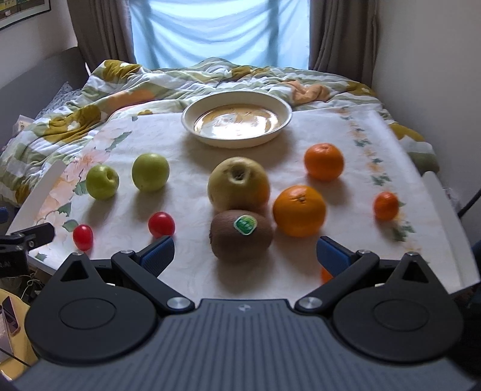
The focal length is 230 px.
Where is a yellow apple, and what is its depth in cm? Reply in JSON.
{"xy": [238, 183], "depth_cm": 22.4}
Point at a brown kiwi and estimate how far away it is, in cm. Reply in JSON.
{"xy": [241, 238], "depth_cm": 19.5}
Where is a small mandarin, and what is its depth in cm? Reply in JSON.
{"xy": [385, 205], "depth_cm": 22.7}
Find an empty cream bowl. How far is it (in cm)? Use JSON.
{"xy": [237, 119], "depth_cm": 40.7}
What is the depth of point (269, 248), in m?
0.23
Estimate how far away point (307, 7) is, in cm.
110.4
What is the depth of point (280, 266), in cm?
21.1
